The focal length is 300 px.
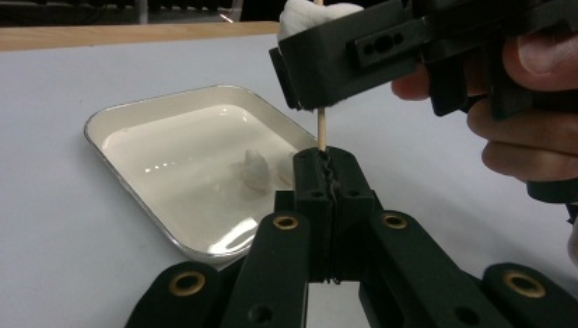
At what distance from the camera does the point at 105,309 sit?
0.143 meters

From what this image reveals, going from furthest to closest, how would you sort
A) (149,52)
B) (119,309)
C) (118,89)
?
1. (149,52)
2. (118,89)
3. (119,309)

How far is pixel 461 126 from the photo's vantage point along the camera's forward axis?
1.408 ft

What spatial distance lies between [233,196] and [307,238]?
0.152 metres

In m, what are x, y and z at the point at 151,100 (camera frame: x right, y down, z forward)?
(-0.110, -0.051, 0.243)

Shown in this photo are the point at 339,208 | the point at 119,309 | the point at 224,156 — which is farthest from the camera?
the point at 224,156

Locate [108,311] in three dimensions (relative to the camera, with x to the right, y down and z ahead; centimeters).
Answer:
(-8.5, 6.9, 14.2)

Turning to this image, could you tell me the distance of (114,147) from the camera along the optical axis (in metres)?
0.217

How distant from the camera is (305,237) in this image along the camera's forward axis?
68 millimetres

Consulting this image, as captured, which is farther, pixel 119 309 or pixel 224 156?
pixel 224 156

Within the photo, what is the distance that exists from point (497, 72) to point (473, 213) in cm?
21.5

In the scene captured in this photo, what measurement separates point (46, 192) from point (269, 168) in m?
0.144

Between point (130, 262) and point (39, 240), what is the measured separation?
0.154 feet

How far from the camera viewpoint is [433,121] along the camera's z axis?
41.5 centimetres

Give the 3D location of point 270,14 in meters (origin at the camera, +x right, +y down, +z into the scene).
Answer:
(-0.076, -0.625, 1.272)

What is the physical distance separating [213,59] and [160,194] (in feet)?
0.738

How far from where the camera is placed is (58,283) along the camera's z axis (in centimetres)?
14.5

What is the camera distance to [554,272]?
25.0 centimetres

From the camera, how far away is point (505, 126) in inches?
5.31

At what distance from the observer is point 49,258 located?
0.501 ft

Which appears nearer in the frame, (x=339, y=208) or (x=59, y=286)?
(x=339, y=208)

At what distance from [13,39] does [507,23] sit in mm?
434
